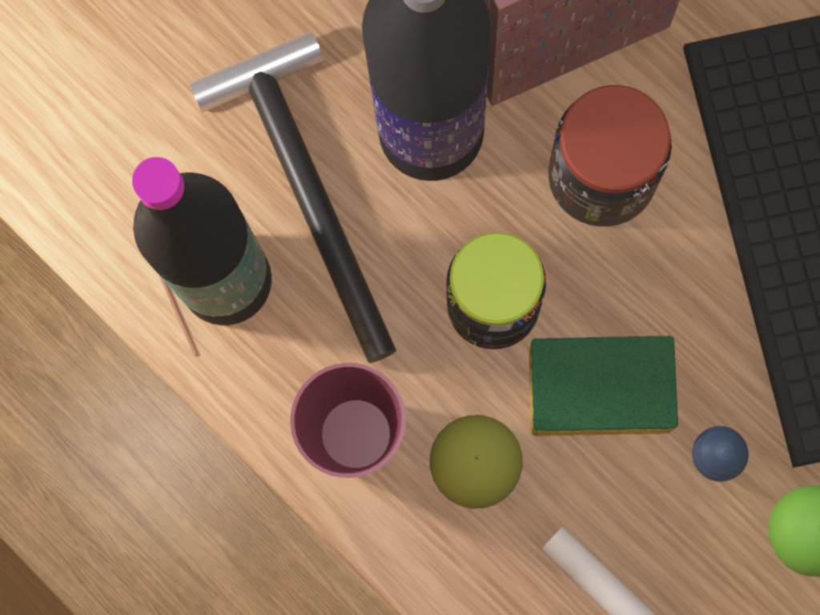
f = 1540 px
What depth would a depth sensor at the camera report for the ball at pixel (x=720, y=453)? 3.9 ft
What depth would a depth sensor at the camera report for pixel (x=504, y=531)? 4.0 ft
What depth would a depth sensor at the camera report for the hammer at pixel (x=301, y=174)? 4.1 ft
What depth would a depth sensor at the camera report for the jar at pixel (x=608, y=155)? 3.8 ft
What depth would a depth sensor at the camera report for the cup at pixel (x=347, y=420)? 4.0 ft
What depth would a depth sensor at the camera report for pixel (x=799, y=65)? 4.1 ft
So how far away from us is pixel (x=581, y=577) in this picture? 3.9 ft
Estimate the camera's range to pixel (x=423, y=95). 3.5 ft
